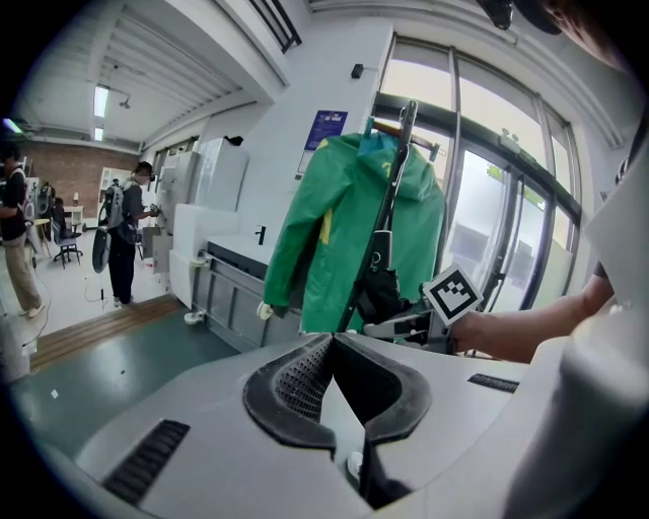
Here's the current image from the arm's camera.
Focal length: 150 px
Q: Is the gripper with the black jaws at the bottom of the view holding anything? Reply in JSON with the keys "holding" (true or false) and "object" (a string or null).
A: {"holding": false, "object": null}
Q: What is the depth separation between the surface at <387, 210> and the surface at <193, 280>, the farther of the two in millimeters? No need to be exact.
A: 872 mm.
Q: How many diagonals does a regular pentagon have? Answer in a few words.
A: Five diagonals
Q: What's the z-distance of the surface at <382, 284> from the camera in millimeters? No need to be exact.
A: 282 mm.
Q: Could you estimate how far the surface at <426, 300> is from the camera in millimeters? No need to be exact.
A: 212 mm.
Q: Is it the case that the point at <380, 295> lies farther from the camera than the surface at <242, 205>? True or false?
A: False.
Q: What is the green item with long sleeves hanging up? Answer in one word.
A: Jacket
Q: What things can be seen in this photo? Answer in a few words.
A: Green jacket, people, glass doors, office chair, black-and-white marker, gripper
